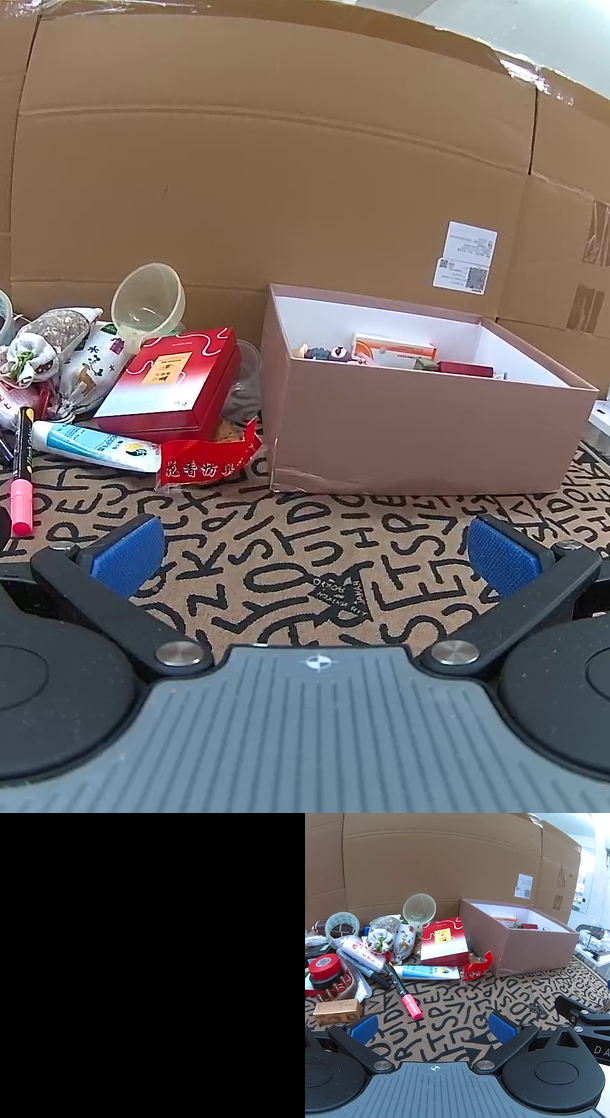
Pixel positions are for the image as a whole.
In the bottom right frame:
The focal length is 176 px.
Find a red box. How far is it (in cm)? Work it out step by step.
Position in the image: (444, 941)
Endpoints: (421, 946), (465, 940)
Apparent size = √((465 − 421)² + (946 − 940)²) = 44 px
Real size ≈ 10.0 cm
Depth = focal length × real size / apparent size = 176 × 10.0 / 44 = 40.0 cm
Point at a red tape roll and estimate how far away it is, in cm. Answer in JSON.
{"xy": [324, 965], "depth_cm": 30.5}
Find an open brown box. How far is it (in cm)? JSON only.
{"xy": [515, 940], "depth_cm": 32.9}
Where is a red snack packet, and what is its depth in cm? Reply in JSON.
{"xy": [476, 970], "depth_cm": 35.1}
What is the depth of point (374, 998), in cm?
31.6
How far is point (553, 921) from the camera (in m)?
0.48
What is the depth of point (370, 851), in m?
0.37
